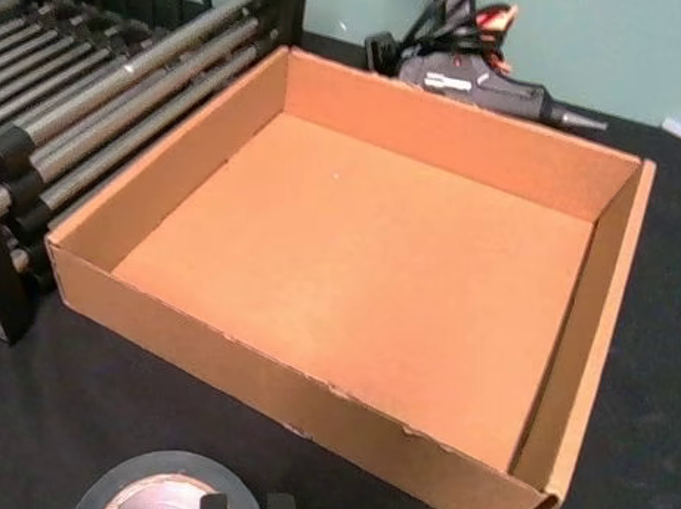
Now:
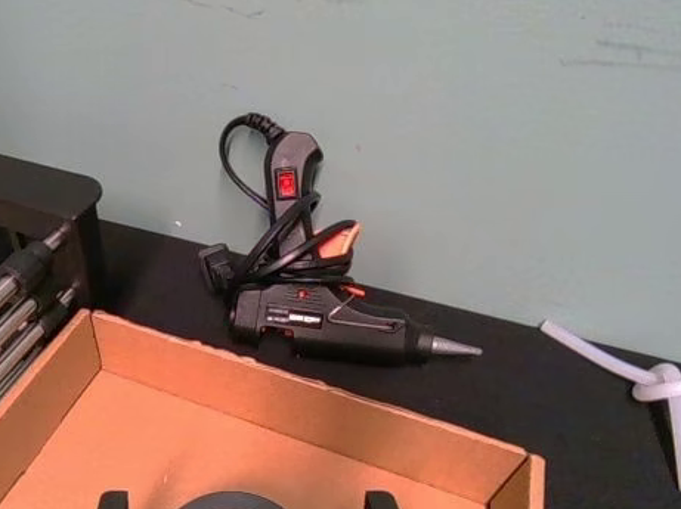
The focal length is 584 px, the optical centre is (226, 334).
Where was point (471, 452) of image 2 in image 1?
[592, 165]
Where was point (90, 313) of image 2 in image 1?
[288, 50]
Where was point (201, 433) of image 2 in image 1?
[363, 156]
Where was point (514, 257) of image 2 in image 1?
[653, 46]
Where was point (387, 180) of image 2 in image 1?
out of view
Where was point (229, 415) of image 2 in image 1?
[386, 149]
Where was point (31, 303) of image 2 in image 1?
[252, 24]
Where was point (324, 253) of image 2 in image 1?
[483, 25]
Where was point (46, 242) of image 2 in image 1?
out of view
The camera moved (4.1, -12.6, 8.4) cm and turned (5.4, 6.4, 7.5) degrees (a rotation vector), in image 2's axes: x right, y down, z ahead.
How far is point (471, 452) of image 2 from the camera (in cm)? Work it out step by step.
Same point in image 1: (592, 165)
Lens distortion: small
With the camera's turn undone = (592, 165) rotated by (-5.4, -6.4, -7.5) degrees = (480, 193)
Disparity in y = 193 - 452 = -259 px
Pixels from centre = 193 - 334 = -141 px
Depth = (focal length * move down - pixels from centre * move ahead) / disparity = (584 * (-12.6) - (-141) * 8.4) / (-259) = (-7358.4 - (-1184.4)) / (-259) = -6174 / (-259) = 23.8 cm
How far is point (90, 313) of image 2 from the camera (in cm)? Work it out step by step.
Same point in image 1: (288, 50)
Lens distortion: small
With the camera's turn undone = (288, 50) rotated by (-5.4, -6.4, -7.5) degrees = (189, 114)
Disparity in y = 114 - 313 = -199 px
Pixels from centre = 114 - 334 = -220 px
Depth = (focal length * move down - pixels from centre * move ahead) / disparity = (584 * (-12.6) - (-220) * 8.4) / (-199) = (-7358.4 - (-1848)) / (-199) = -5510.4 / (-199) = 27.7 cm
